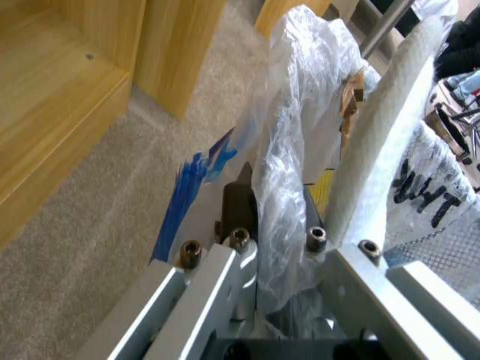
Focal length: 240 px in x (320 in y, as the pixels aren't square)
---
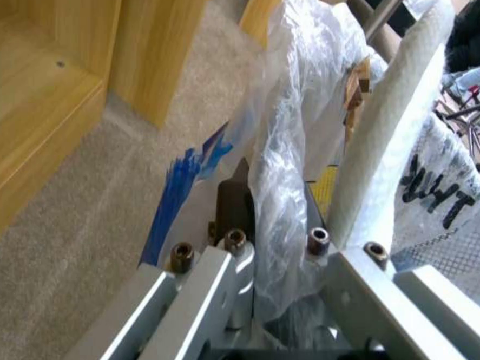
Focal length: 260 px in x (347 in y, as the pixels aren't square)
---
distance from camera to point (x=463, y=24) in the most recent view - 183.3 centimetres
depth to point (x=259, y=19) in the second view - 113.7 centimetres
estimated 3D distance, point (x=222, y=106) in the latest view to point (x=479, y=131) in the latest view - 266.4 centimetres
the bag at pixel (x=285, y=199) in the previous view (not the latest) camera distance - 10.1 centimetres
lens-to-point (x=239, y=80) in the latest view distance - 100.7 centimetres
